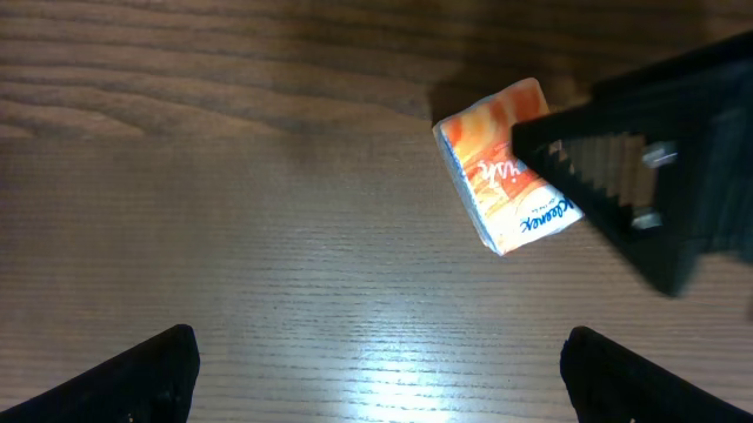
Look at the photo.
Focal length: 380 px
Would the small orange packet seen at (519, 209) remain out ahead of the end effector after it moves 20cm forward? Answer: No
How far do I need to slide sideways to line up with the small orange packet seen at (519, 209)? Answer in a sentence. Answer: My estimate is 6.7cm to the right.
